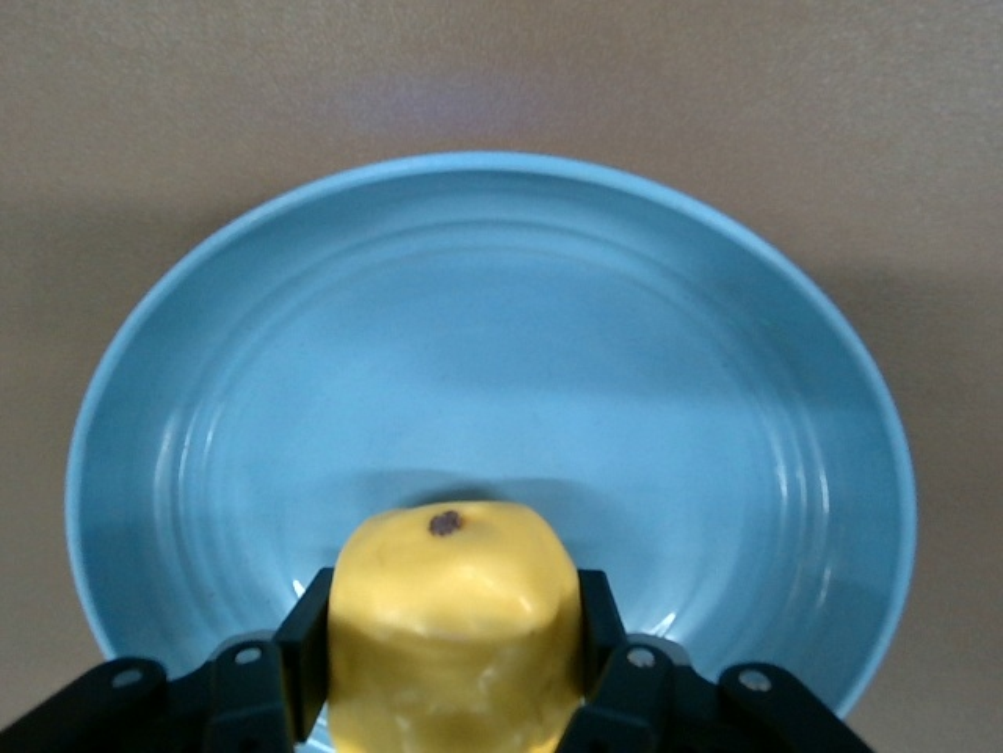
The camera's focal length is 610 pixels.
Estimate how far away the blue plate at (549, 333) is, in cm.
13.4
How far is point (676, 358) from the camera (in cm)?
14.4
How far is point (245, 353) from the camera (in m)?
0.145
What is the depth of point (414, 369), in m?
0.148
